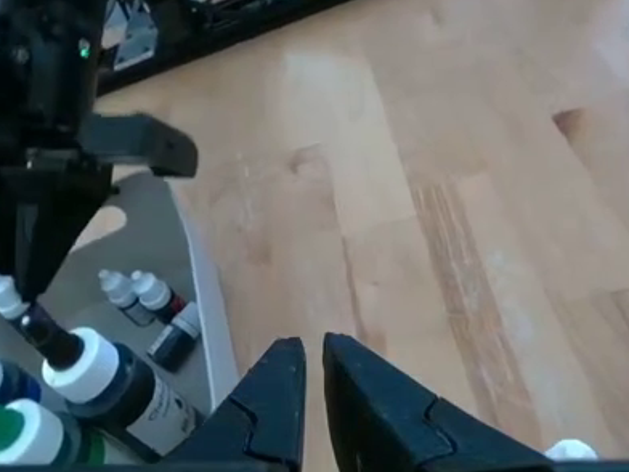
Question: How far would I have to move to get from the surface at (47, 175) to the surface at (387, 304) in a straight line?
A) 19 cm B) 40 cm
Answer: A) 19 cm

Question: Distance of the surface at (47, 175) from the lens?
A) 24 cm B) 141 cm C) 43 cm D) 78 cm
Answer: A) 24 cm

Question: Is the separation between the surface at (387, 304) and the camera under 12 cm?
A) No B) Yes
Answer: A) No

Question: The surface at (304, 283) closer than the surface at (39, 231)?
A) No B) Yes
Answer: A) No

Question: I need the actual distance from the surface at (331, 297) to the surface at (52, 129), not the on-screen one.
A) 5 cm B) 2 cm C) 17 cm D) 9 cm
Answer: C) 17 cm

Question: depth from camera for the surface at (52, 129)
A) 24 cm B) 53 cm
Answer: A) 24 cm

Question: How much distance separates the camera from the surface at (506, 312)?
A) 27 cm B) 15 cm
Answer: A) 27 cm

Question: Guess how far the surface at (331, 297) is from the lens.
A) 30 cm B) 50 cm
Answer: A) 30 cm

